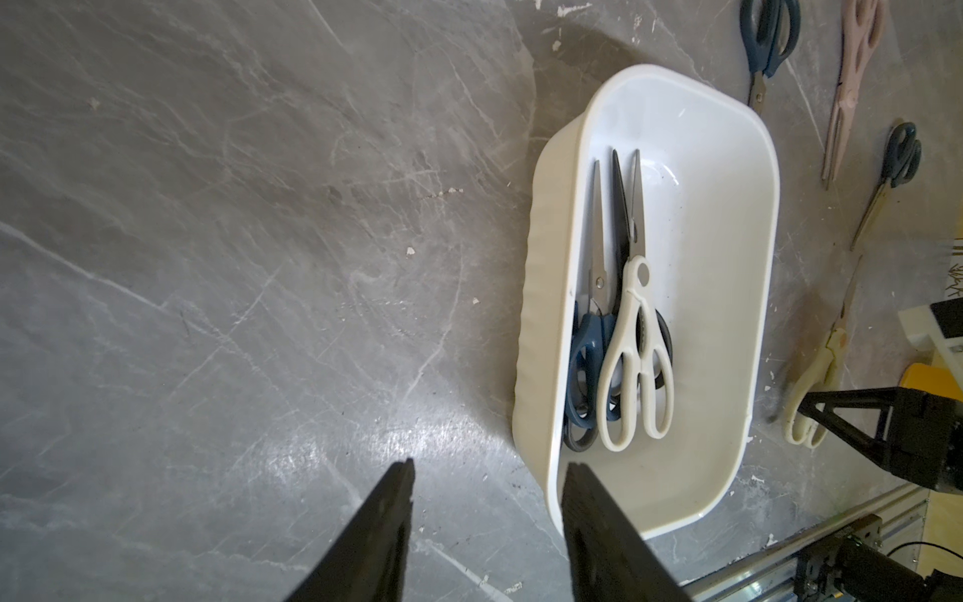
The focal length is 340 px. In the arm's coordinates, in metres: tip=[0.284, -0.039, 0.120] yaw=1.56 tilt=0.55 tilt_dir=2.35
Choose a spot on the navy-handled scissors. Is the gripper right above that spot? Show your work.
Navy-handled scissors: pixel (767, 53)
Where the gripper would land: (408, 366)
Offset right in the picture ≈ 0.312 m
Offset up in the picture ≈ 0.222 m
Picture right, in the arm's axes = (cos(yaw), sin(yaw)) = (cos(1.56), sin(1.56)) = (0.011, 1.000)
Picture up, in the arm's axes = (-sin(yaw), cos(yaw)) = (-1.000, 0.011)
Move = offset right × picture right + offset up × picture up = 0.312 × (0.011, 1.000) + 0.222 × (-1.000, 0.011) = (-0.219, 0.314) m
Target = tip + move = (0.284, -0.039) + (-0.219, 0.314) = (0.065, 0.275) m
Distance to move = √((-0.219)² + 0.314²) = 0.383 m
Lined up (within 0.02 m)? 0.383 ≥ 0.02, so no
